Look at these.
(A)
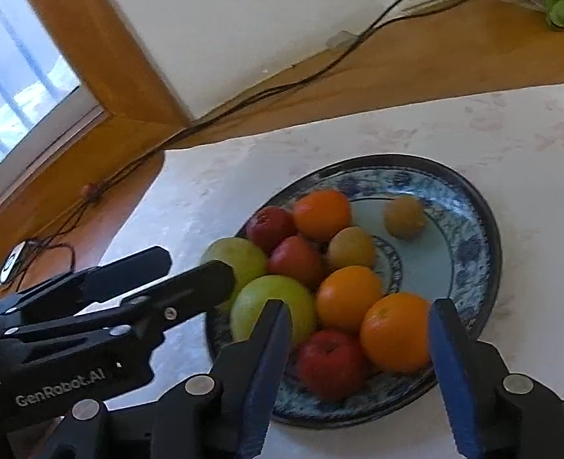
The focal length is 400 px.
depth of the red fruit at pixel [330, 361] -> About 16.3cm.
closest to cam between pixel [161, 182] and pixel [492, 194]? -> Pixel [492, 194].
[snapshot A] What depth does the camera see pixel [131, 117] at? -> About 53.1cm.
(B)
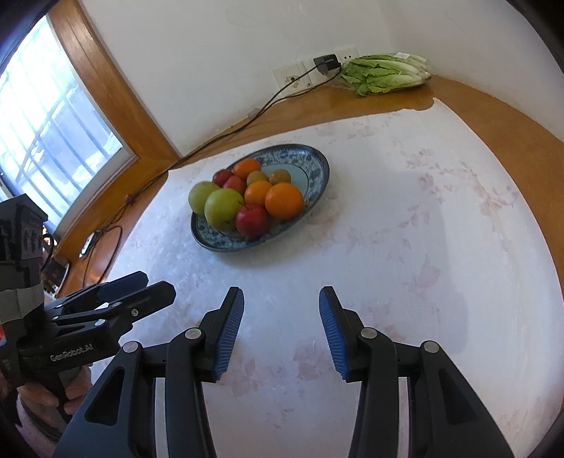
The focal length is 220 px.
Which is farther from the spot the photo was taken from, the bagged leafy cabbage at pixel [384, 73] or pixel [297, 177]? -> The bagged leafy cabbage at pixel [384, 73].
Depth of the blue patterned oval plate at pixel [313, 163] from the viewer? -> About 24.6cm.
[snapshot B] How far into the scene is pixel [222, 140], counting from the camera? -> About 49.0cm.
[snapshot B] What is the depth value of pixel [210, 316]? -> About 8.9cm.
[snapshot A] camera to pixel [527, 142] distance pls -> About 22.0cm.
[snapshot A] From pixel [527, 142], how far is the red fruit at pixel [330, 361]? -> About 19.0cm.
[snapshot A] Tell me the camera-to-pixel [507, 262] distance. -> About 17.8cm.
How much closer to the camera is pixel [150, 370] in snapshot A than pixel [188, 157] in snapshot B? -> 38.0cm.
